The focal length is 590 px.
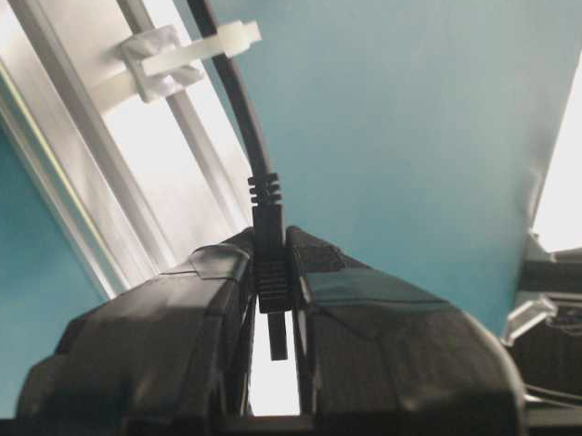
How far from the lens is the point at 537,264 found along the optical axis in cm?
33.4

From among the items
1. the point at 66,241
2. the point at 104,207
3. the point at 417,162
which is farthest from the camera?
the point at 417,162

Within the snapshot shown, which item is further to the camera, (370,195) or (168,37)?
(370,195)

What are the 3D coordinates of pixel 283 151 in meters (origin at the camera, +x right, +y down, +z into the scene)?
(-0.003, -0.028, 0.244)

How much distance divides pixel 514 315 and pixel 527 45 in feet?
0.55

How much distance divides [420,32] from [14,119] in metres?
0.21

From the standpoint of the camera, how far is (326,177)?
25.9cm

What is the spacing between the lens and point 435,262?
1.000ft

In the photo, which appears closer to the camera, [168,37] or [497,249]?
[168,37]

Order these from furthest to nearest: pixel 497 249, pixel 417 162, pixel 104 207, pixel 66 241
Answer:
pixel 497 249 → pixel 417 162 → pixel 66 241 → pixel 104 207

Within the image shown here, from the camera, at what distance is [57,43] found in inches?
6.39

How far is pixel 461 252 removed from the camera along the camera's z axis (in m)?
0.32

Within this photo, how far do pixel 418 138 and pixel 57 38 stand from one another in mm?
188

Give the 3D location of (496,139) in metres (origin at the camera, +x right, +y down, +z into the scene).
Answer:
(0.118, -0.045, 0.341)

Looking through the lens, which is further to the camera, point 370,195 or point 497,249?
point 497,249

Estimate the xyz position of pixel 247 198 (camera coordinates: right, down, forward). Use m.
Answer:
(-0.015, -0.007, 0.200)

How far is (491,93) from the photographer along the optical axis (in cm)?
34.0

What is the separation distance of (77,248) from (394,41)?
0.18 meters

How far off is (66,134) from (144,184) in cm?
2.6

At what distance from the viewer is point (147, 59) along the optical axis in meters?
0.16

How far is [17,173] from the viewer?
0.18 metres

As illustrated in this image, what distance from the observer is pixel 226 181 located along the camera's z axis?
0.20 meters

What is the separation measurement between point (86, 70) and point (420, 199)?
0.18 metres
